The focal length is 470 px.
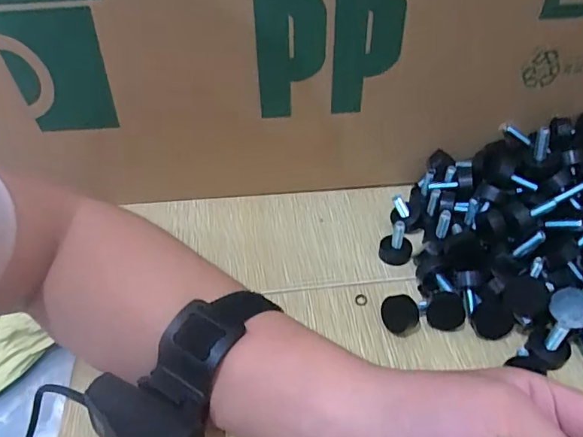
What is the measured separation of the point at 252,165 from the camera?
0.410 m

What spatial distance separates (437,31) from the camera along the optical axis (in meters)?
0.338

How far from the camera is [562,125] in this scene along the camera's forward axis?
0.389 meters

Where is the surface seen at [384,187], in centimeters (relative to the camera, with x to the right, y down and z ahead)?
(8.4, -2.8, 43.5)

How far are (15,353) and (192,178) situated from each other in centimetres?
97.9

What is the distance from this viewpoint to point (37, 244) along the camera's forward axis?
0.290m

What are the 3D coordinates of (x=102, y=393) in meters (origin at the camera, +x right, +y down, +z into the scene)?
(-0.098, 0.091, 0.242)

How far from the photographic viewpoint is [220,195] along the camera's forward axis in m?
0.427

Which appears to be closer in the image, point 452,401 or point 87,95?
point 452,401

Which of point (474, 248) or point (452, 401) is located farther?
point (474, 248)

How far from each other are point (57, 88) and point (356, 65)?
21.9cm

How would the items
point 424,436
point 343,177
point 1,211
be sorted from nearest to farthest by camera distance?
point 424,436 < point 1,211 < point 343,177

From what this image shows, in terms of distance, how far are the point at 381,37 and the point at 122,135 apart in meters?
0.208

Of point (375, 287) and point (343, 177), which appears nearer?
point (375, 287)

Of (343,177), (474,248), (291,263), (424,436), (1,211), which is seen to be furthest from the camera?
(343,177)

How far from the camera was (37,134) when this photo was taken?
36.5 cm

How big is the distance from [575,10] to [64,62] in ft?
1.190

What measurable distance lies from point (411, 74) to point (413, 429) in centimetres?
25.7

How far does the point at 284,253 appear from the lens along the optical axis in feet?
1.260

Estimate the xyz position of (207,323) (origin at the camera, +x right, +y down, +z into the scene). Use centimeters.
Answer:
(-4.4, 5.5, 24.8)

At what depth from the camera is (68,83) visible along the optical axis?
0.344 meters

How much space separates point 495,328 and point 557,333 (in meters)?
0.036

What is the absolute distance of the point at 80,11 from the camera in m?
0.309
